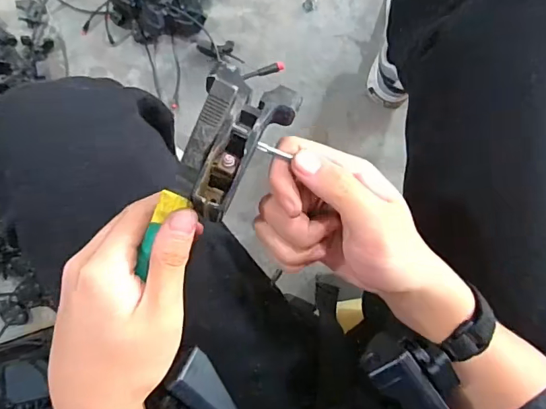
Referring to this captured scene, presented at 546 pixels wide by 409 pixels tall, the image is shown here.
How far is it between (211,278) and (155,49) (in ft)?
1.859

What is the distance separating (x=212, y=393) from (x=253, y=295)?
126 millimetres

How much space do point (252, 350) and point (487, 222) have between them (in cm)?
23.1

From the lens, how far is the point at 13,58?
77.9cm

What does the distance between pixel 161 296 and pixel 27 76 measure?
2.413ft

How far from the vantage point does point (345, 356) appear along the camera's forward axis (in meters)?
0.394

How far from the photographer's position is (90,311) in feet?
0.721

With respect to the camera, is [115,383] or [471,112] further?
[471,112]

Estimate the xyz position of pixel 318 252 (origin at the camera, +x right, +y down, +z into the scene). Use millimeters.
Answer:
(26, 28, 254)

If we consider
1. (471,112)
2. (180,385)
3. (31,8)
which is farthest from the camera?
(31,8)

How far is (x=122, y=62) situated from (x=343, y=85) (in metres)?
0.410

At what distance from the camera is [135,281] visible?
9.00 inches

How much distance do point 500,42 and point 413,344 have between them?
9.31 inches

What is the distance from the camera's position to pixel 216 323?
38.4cm

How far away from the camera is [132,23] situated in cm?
78.9

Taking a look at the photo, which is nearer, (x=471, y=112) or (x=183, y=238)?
(x=183, y=238)

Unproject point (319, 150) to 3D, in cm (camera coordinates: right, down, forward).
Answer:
(2.5, -2.9, 23.7)

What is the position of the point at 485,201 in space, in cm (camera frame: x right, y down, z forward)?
(17.9, -0.2, 36.9)

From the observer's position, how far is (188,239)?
231mm

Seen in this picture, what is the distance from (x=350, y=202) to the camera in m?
0.220

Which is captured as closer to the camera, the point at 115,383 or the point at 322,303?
the point at 115,383

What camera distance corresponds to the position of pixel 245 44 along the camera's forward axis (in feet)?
2.663

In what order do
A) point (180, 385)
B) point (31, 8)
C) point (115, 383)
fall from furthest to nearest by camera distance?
point (31, 8), point (180, 385), point (115, 383)
